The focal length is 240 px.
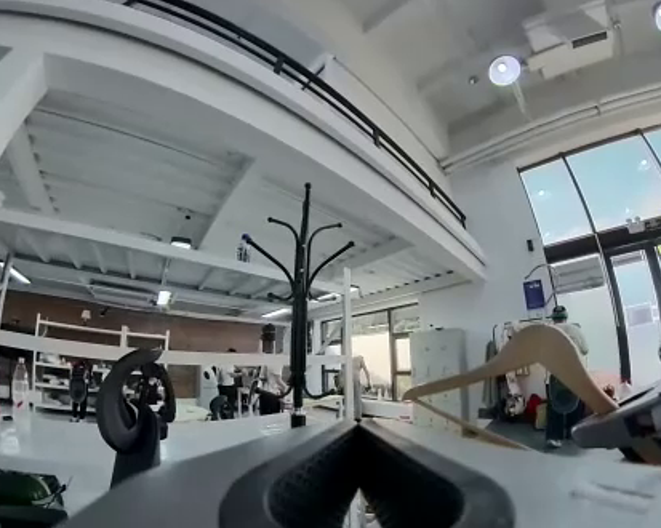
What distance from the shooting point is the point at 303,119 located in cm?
152.6

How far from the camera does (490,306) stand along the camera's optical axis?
11.048 feet

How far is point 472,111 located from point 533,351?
535.1 centimetres

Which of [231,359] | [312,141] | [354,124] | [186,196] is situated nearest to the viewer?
[231,359]

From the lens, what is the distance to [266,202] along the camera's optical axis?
2.307m

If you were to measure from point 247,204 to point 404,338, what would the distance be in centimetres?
408.9

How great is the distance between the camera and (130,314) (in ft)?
12.923

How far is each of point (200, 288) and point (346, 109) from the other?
2241 mm

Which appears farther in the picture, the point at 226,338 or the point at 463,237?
the point at 226,338

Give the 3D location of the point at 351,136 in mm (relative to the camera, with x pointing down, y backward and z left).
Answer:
(-921, -1664, -136)

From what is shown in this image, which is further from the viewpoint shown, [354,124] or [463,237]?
[463,237]

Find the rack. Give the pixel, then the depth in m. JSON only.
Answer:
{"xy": [303, 304], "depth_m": 0.771}

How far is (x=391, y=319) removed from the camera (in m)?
5.163

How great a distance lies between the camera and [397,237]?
291.9cm

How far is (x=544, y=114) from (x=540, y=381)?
444.1 centimetres

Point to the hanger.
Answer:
(525, 360)

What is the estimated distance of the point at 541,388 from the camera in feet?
7.850

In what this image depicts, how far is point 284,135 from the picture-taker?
54.44 inches

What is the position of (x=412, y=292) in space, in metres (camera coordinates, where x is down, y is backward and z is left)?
(0.527, -4.476, -1.580)
